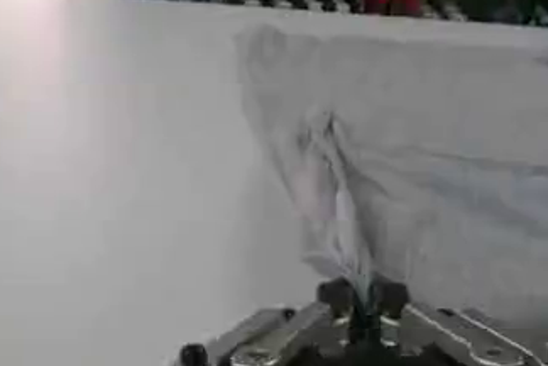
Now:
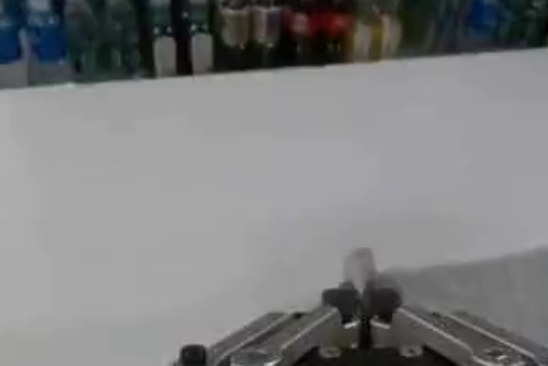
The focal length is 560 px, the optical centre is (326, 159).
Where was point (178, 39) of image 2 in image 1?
hidden
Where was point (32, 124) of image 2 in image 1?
[115, 14]
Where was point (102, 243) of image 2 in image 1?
[135, 63]
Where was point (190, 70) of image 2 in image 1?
hidden
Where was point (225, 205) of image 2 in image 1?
[217, 61]
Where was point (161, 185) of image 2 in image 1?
[181, 48]
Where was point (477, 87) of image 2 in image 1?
[437, 38]
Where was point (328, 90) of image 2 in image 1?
[320, 25]
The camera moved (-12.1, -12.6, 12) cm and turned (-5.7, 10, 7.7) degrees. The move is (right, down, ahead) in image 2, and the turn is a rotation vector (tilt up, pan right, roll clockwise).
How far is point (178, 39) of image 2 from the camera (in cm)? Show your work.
Match in image 1: hidden, so can't triangulate
Depth by eye ≈ 114.3 cm
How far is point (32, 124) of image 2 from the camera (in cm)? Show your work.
Match in image 1: (115, 14)
Lens distortion: small
With the camera's turn undone = (115, 14) rotated by (5.7, -10, -7.7) degrees = (-39, -23)
Shift in y = -23 − 124 = -147 px
Pixels from centre = -23 − 159 = -182 px
Depth = (focal length × move down − pixels from centre × move ahead) / shift = (560 × (-12.6) − (-182) × 12) / (-147) = (-7056 − (-2184)) / (-147) = -4872 / (-147) = 33.1 cm
